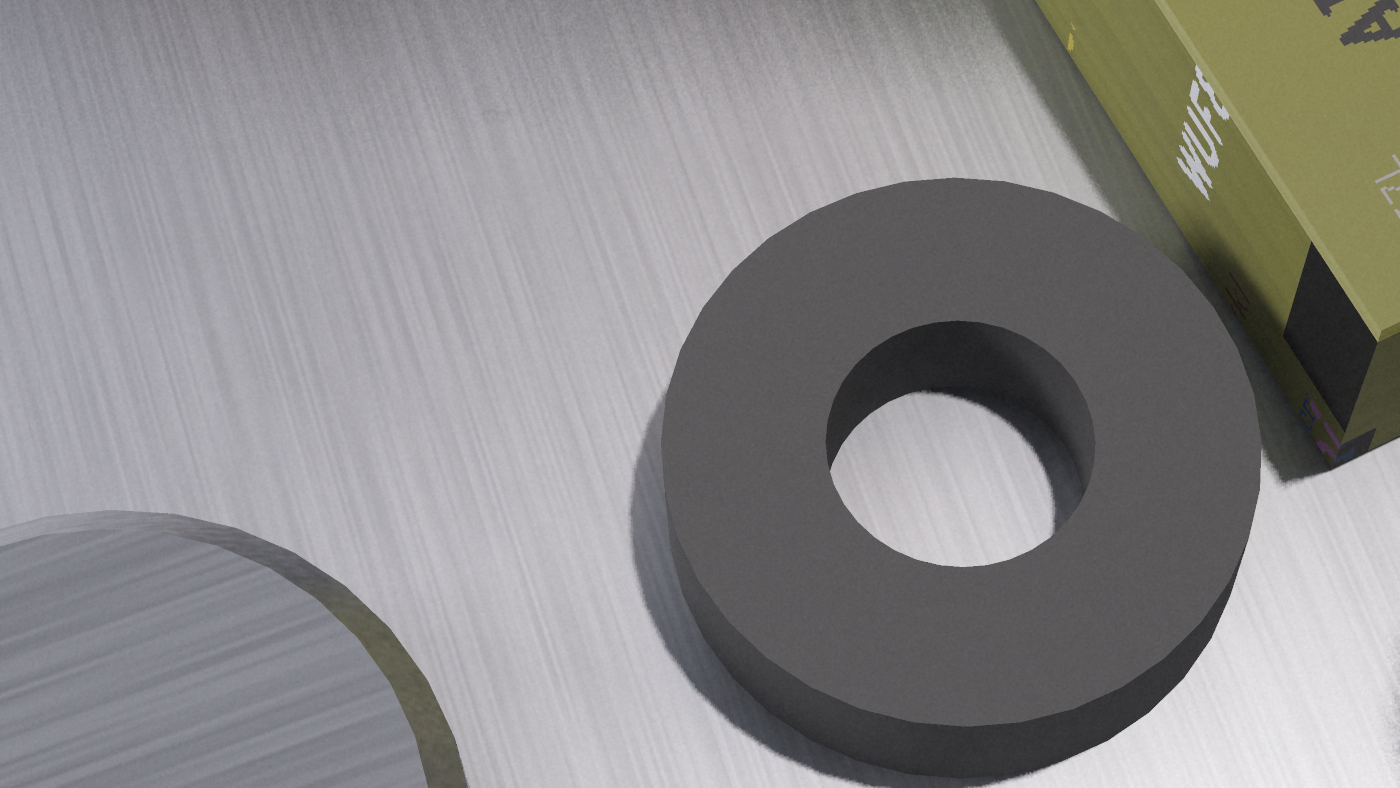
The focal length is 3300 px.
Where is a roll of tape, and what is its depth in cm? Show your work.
Pixel: (1018, 336)
Endpoints: (666, 501), (1260, 453)
Apparent span = √((1260 − 666)² + (501 − 453)²) = 596 px
Actual span ≈ 7.0 cm
Distance from the camera = focal length × actual span / apparent span = 3300 × 7.0 / 596 = 38.8 cm
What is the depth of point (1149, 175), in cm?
42.5
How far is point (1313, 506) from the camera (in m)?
0.407
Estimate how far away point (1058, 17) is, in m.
0.432
